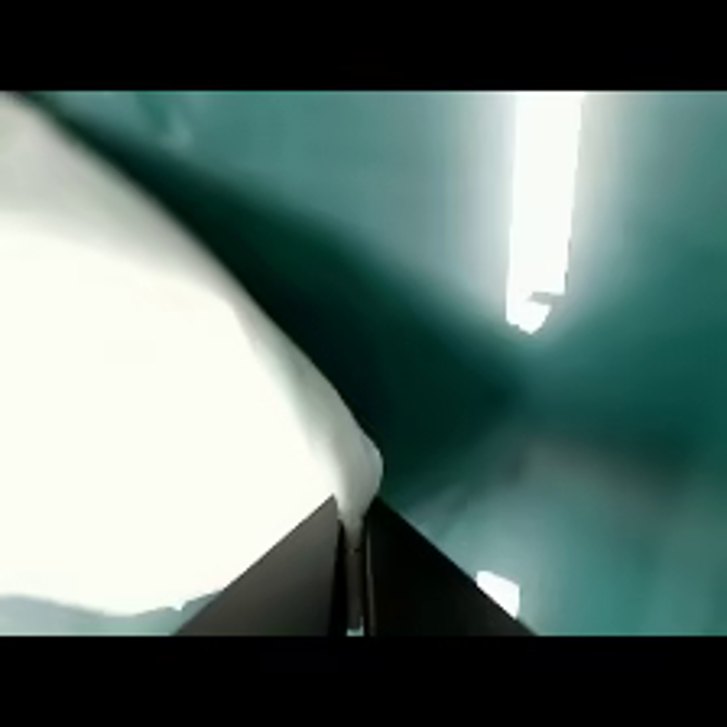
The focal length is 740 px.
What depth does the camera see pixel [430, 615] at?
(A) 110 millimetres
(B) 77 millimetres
A
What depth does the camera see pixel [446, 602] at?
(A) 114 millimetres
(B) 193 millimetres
A
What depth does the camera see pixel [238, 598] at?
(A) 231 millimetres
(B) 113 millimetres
B
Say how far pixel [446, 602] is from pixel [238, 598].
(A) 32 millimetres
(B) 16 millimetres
A
